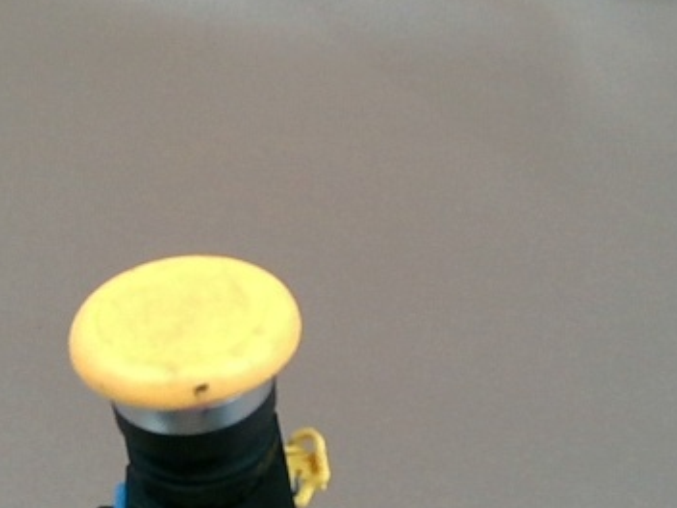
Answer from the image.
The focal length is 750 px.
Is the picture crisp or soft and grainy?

Somewhat soft and grainy

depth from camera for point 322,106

~35.4 centimeters

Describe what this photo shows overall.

A plain grey-brown surface fills most of the view. At the lower left is a black device with a silvery band, topped by a rounded yellow disc that has a small dark mark near its edge. A small yellow piece sticks out beside the black part.

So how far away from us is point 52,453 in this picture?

~22.0 centimeters

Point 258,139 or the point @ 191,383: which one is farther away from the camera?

Point 258,139

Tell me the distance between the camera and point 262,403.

~12.6 centimeters

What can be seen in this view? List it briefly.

Yellow disc, silvery band, black device, small yellow piece, a bit of blue, plain grey-brown surface

